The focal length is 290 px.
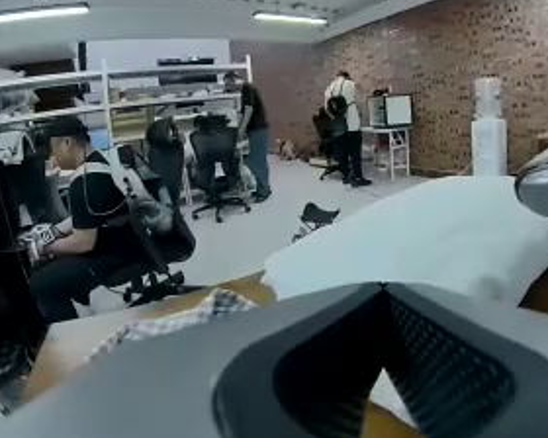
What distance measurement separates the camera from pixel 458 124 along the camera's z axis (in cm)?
292.9

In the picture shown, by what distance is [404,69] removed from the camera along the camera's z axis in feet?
11.317

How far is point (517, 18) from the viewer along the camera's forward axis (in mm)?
1976

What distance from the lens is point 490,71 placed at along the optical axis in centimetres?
243.3

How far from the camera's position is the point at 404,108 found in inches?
139.26

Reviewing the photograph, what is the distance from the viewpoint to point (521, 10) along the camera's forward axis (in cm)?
190.5

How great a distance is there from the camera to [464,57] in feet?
8.716

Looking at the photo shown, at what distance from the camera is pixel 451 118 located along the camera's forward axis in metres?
3.006

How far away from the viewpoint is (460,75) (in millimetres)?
2760
